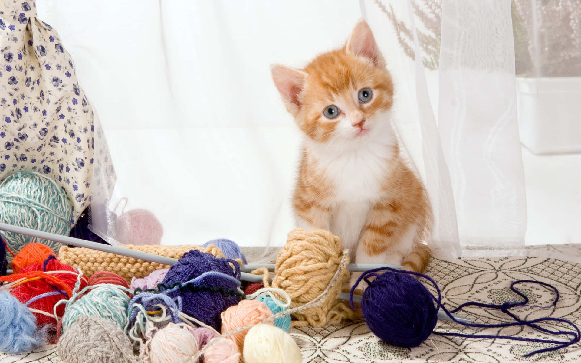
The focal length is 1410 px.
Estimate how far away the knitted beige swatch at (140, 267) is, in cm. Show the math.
Edge pixels: (60, 260), (224, 256)
Actual span ≈ 13.3 cm
Apparent span = √((224 - 60)² + (260 - 256)²) = 164 px
Depth = focal length × actual span / apparent span = 1410 × 13.3 / 164 = 114.3 cm
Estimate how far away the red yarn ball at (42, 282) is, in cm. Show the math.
Edge pixels: (9, 275), (55, 327)
Actual span ≈ 5.4 cm
Apparent span = √((55 - 9)² + (327 - 275)²) = 69 px
Depth = focal length × actual span / apparent span = 1410 × 5.4 / 69 = 110.3 cm
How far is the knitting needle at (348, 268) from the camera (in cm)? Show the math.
Edge pixels: (240, 268), (402, 267)
Actual span ≈ 12.7 cm
Apparent span = √((402 - 240)² + (268 - 267)²) = 162 px
Depth = focal length × actual span / apparent span = 1410 × 12.7 / 162 = 110.5 cm
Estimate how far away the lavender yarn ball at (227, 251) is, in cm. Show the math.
Edge pixels: (204, 243), (247, 263)
Actual span ≈ 3.9 cm
Apparent span = √((247 - 204)² + (263 - 243)²) = 47 px
Depth = focal length × actual span / apparent span = 1410 × 3.9 / 47 = 117.0 cm
